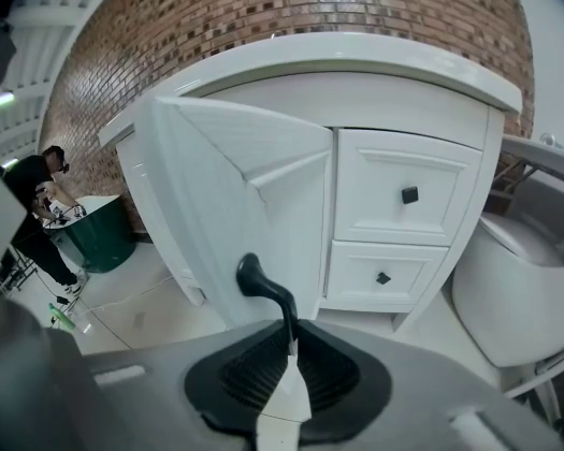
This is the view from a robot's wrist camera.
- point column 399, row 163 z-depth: 237 mm
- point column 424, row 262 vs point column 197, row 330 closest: point column 424, row 262
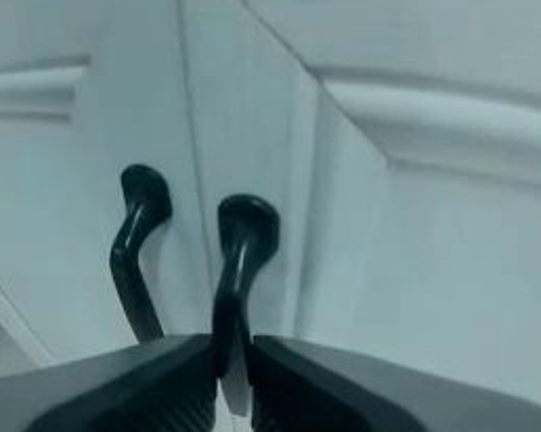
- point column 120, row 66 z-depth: 69 mm
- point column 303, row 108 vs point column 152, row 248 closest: point column 303, row 108
